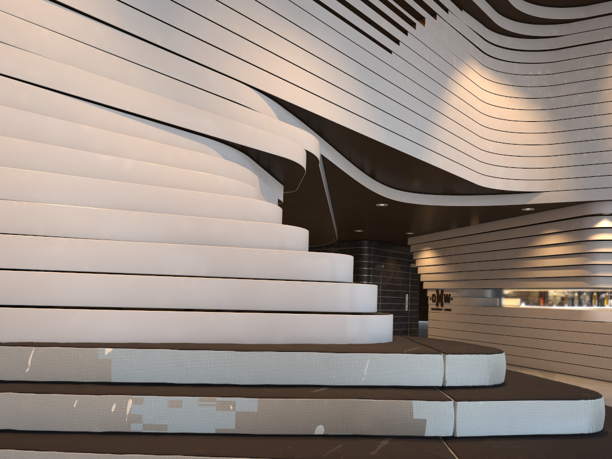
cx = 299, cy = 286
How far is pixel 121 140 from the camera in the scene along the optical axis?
3301 mm

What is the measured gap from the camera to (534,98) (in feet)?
26.5

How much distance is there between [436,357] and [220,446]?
3.72 feet

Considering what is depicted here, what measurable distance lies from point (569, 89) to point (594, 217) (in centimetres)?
197

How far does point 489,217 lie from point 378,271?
14.8ft

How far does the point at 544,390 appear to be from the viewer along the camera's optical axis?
2631 mm

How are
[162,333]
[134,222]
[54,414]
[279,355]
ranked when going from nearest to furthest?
[54,414], [279,355], [162,333], [134,222]

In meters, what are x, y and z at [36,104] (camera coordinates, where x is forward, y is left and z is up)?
(3.03, 1.52, 1.05)

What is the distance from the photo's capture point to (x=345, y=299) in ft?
10.1

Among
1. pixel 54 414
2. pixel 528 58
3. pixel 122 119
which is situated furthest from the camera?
pixel 528 58

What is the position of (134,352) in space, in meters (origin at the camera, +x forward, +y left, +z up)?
(2.44, 0.77, -0.31)

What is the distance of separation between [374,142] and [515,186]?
335cm

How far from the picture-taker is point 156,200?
10.2 feet

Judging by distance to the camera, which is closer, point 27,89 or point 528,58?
point 27,89

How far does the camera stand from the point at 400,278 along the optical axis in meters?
13.3

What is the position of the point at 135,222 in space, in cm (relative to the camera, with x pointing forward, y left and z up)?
(292, 91, 36)

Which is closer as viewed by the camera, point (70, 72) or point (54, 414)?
point (54, 414)

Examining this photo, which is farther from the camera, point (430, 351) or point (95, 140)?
point (95, 140)

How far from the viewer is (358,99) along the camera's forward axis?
17.8ft

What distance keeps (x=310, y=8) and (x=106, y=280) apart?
3.50 m

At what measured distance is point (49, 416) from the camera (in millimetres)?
2231

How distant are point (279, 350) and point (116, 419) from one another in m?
0.78

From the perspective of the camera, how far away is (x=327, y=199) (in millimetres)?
7322
